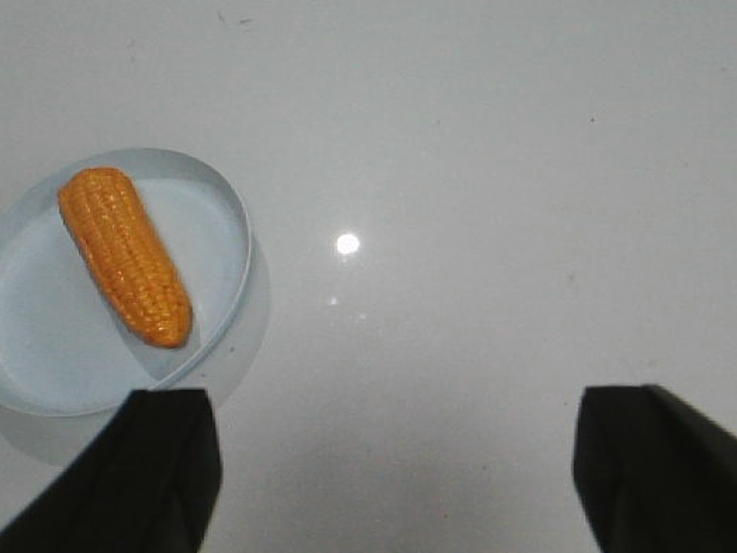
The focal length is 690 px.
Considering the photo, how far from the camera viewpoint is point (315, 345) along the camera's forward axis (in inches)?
15.66

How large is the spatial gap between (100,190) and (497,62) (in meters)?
0.276

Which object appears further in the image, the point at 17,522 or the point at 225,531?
the point at 225,531

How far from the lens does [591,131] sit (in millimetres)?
439

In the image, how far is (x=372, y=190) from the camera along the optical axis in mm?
443

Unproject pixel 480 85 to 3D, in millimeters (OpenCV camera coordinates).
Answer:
(77, -132, 472)

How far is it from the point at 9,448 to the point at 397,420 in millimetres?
218

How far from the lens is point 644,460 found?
0.091 metres

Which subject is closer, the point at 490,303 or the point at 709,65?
the point at 490,303

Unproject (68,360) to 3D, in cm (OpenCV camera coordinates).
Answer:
(-17.6, 4.9, 41.3)

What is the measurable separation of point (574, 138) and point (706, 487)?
383 mm

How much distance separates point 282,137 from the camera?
47.6 centimetres

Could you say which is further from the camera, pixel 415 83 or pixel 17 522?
pixel 415 83

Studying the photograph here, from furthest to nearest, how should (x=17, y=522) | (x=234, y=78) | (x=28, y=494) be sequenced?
(x=234, y=78) → (x=28, y=494) → (x=17, y=522)

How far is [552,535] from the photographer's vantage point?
33.3 centimetres

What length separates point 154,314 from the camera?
1.257 ft

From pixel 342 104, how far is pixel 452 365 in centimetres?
20.8

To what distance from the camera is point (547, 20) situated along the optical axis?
19.36 inches

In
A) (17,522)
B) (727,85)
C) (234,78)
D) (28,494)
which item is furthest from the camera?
(234,78)

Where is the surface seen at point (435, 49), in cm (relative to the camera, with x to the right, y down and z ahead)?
(4.8, -16.3, 49.4)

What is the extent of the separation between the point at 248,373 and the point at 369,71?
235mm

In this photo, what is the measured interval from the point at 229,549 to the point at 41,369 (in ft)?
0.522

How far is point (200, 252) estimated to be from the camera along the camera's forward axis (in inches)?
17.24
